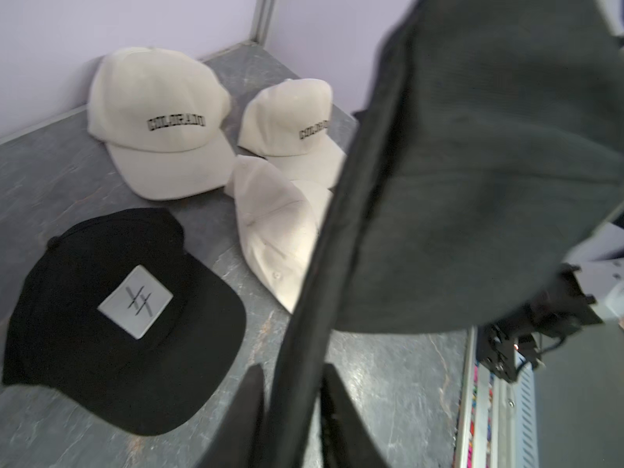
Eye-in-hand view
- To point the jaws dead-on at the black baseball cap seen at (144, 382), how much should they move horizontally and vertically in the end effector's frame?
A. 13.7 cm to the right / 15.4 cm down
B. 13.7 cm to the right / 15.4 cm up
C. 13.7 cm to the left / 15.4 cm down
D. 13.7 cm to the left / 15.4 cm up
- C
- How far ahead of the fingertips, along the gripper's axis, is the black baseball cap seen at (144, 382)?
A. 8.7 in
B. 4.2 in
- B
